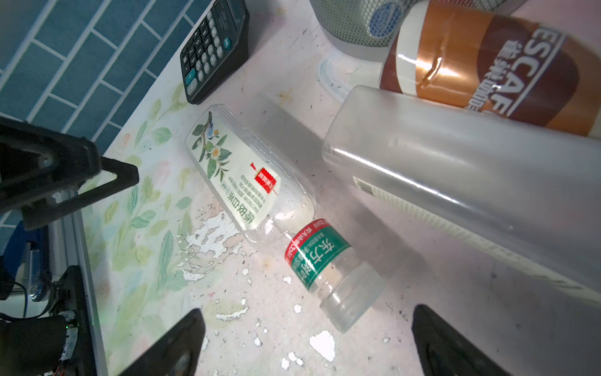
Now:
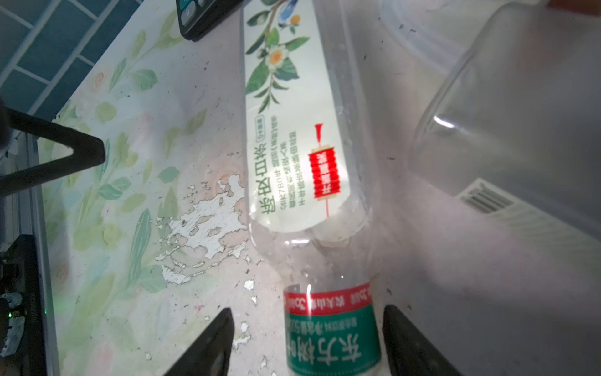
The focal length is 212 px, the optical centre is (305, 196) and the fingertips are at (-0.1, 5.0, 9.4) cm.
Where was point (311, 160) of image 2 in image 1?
[257, 179]
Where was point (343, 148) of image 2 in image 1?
[267, 164]
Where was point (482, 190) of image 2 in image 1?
[359, 182]
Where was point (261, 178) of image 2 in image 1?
[238, 207]
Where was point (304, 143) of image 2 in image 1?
[249, 176]
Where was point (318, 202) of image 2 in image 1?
[270, 194]
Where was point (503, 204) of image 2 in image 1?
[370, 189]
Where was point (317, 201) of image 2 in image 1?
[269, 194]
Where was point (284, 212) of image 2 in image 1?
[258, 213]
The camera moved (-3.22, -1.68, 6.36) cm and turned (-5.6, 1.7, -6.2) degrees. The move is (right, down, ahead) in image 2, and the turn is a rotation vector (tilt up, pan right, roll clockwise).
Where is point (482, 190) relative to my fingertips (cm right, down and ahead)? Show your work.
Match in image 1: (359, 182)
Lens distortion: small
Corrected for the turn = (359, 182) rotated by (5.6, -1.7, 6.2) degrees = (355, 167)
Disparity in x = 355 − 482 = -127 px
Pixels from centre = 355 − 305 = 50 px
Depth = (focal length × move right − pixels from centre × move ahead) / disparity = (212 × (-3.22) − 50 × 6.36) / (-127) = (-682.64 − 318) / (-127) = -1000.64 / (-127) = 7.9 cm
Right of the camera = (x − centre x) × depth / focal length = (482 − 305) × 7.9 / 212 = 6.6 cm
Down from the camera = (y − centre y) × depth / focal length = (190 − 196) × 7.9 / 212 = -0.2 cm
From the fingertips = (right, down, depth) − fingertips = (6.6, -0.2, 7.9) − (-0.1, 5.0, 9.4) = (6.7, -5.2, -1.5) cm
Would the fingertips close on that exact spot? no
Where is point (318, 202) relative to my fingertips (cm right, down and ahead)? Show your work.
Match in image 1: (270, 194)
Lens distortion: small
Corrected for the turn = (270, 194) rotated by (5.6, -1.7, 6.2) degrees = (265, 169)
Disparity in x = 265 − 318 = -53 px
Pixels from centre = 265 − 305 = -40 px
Depth = (focal length × move right − pixels from centre × move ahead) / disparity = (212 × (-3.22) − (-40) × 6.36) / (-53) = (-682.64 − (-254.4)) / (-53) = -428.24 / (-53) = 8.1 cm
Right of the camera = (x − centre x) × depth / focal length = (318 − 305) × 8.1 / 212 = 0.5 cm
Down from the camera = (y − centre y) × depth / focal length = (202 − 196) × 8.1 / 212 = 0.2 cm
From the fingertips = (right, down, depth) − fingertips = (0.5, 0.2, 8.1) − (-0.1, 5.0, 9.4) = (0.6, -4.8, -1.3) cm
Would the fingertips close on that exact spot? no
